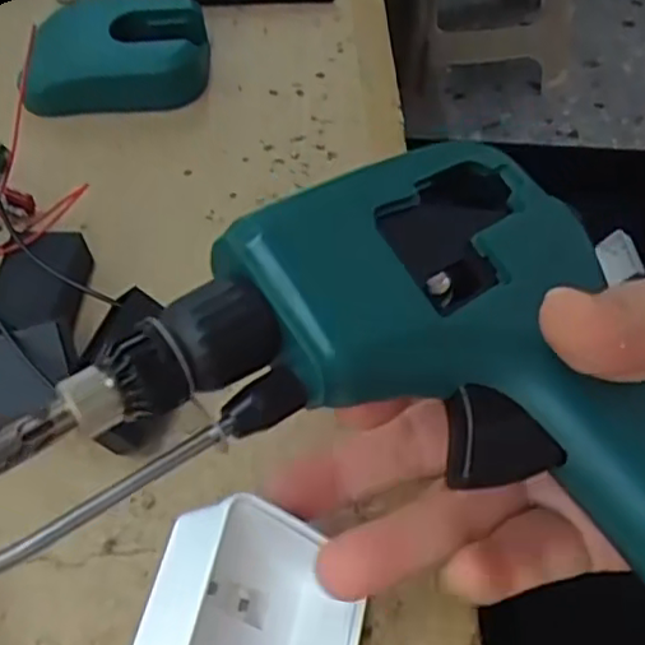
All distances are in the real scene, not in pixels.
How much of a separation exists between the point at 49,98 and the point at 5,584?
0.236 metres

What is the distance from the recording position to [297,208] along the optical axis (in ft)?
0.588

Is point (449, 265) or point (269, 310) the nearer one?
point (269, 310)

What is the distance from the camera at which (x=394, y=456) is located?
214 millimetres

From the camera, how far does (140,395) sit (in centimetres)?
15.7

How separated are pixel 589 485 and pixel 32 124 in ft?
0.976

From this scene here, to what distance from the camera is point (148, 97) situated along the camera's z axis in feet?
1.208

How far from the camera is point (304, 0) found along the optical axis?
1.384ft

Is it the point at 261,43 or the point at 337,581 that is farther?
the point at 261,43

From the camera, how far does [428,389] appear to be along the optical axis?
18.2 centimetres

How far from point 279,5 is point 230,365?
0.313m

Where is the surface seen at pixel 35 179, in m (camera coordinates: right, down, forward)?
(-0.129, -0.064, 0.344)

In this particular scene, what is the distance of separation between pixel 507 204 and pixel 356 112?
182mm

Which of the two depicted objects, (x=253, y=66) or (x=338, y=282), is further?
(x=253, y=66)

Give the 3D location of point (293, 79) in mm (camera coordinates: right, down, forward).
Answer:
(-14, -120, 379)

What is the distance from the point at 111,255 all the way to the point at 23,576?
0.130 metres

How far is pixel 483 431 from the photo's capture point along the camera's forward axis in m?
0.179

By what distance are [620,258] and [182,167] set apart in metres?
1.116

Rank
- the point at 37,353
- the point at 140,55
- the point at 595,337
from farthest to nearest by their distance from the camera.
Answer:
the point at 140,55 → the point at 37,353 → the point at 595,337

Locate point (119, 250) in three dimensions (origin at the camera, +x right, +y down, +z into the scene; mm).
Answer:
(-84, -30, 318)

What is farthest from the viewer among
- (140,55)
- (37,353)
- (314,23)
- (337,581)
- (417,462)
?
(314,23)

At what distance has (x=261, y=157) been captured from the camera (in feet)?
1.145

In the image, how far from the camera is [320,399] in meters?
0.172
